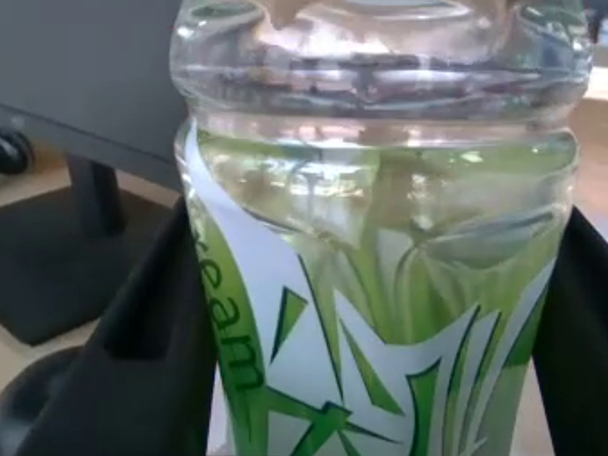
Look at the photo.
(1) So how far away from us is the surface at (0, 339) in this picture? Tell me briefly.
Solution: The depth is 350 millimetres.
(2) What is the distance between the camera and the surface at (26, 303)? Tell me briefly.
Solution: It's 375 millimetres away.
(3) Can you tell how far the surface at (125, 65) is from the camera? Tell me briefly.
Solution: 277 millimetres, roughly.
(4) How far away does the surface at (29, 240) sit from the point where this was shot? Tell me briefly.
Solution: About 450 millimetres from the camera.
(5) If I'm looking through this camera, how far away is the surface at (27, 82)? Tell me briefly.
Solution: 344 millimetres.
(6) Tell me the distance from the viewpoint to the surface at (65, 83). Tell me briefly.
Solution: Somewhere near 315 millimetres.
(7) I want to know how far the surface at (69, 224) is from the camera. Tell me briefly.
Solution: Around 474 millimetres.
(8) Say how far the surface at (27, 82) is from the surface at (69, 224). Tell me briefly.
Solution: approx 155 millimetres
